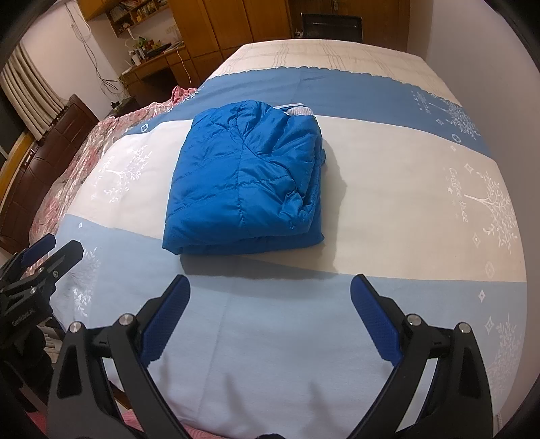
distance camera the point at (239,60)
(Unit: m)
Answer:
0.667m
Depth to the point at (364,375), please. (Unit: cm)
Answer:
19.9cm
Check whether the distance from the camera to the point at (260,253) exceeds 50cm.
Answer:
No
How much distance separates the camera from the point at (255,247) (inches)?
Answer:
11.0in
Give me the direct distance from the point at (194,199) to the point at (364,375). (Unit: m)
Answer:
0.331m
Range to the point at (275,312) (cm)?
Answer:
26.0cm
